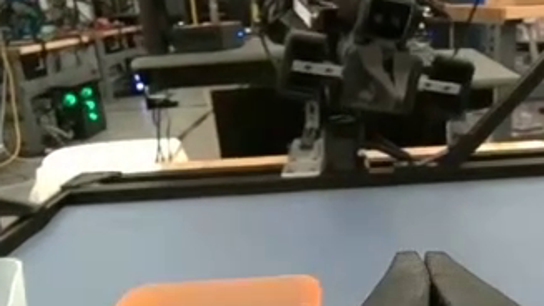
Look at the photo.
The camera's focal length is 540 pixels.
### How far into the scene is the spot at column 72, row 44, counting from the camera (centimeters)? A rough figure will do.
502

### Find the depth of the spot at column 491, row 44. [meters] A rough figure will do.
2.27

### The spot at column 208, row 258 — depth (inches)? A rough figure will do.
22

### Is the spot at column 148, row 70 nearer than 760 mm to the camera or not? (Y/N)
N

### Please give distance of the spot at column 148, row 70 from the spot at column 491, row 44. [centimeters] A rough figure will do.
166

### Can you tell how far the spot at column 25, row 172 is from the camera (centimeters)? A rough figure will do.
440

